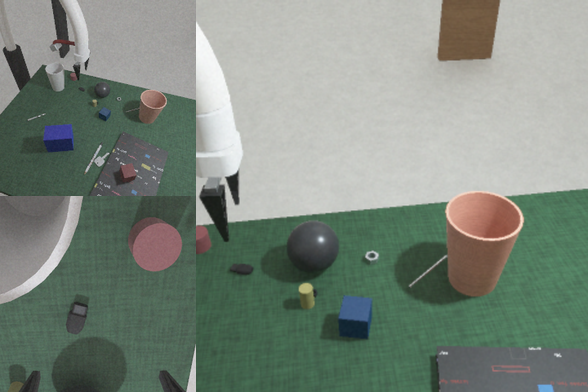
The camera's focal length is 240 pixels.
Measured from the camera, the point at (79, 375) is 22.7 centimeters away.
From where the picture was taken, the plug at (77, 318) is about 18.9 centimeters away.
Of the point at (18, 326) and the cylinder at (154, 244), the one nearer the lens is the cylinder at (154, 244).
